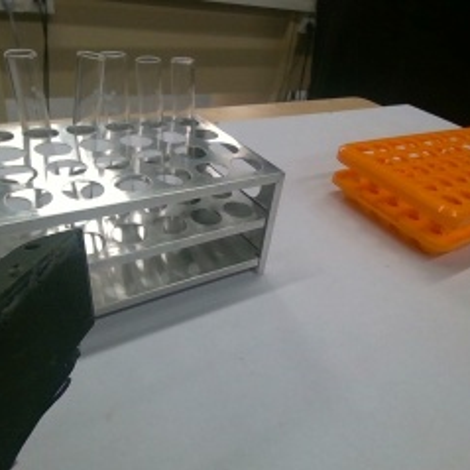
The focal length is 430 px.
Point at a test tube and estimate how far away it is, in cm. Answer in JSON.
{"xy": [22, 63], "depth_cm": 21.3}
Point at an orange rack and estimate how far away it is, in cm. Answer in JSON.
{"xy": [451, 183], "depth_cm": 34.7}
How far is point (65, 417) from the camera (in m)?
0.181
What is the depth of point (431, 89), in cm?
136.3
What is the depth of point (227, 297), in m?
0.261
